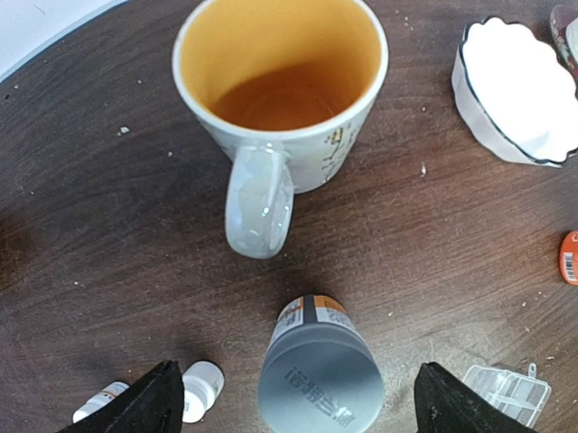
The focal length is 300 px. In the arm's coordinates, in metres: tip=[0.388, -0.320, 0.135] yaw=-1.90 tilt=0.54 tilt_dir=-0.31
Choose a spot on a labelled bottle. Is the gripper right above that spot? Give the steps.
Labelled bottle: at (321, 385)
Where the gripper would land: (300, 369)
Gap right in the picture ≈ 0.009 m
Gap up in the picture ≈ -0.007 m
Picture right, in the arm's axes = (cos(yaw), sin(yaw)) = (cos(-1.90), sin(-1.90)) = (-0.323, -0.946)
Picture up, in the arm's axes = (-sin(yaw), cos(yaw)) = (0.946, -0.323)
Move = gap right * picture right + gap up * picture up = 0.009 * (-0.323, -0.946) + (-0.007) * (0.946, -0.323) = (-0.010, -0.006) m
Target = tip + move = (0.388, -0.320) + (-0.010, -0.006) = (0.378, -0.326) m
Length of the move = sqrt((-0.010)^2 + (-0.006)^2) = 0.012 m
Lined up (within 0.02 m)? 0.012 < 0.02, so yes
